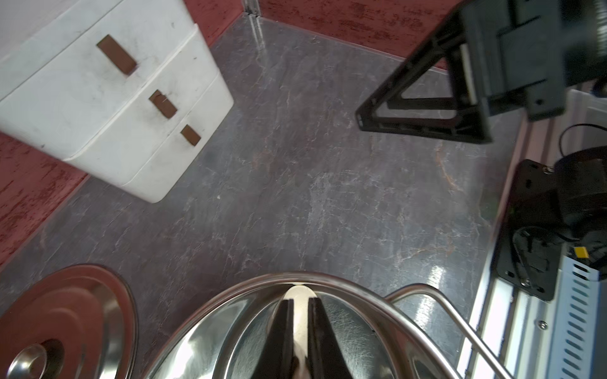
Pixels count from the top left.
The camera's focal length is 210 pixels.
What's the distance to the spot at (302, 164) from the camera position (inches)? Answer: 16.1 in
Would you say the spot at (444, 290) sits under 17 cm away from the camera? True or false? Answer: false
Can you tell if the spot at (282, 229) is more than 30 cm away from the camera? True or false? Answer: true
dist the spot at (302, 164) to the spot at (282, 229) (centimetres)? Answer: 12.2 cm
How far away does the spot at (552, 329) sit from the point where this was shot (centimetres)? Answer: 27.7 cm
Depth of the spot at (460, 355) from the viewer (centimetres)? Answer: 28.0 cm
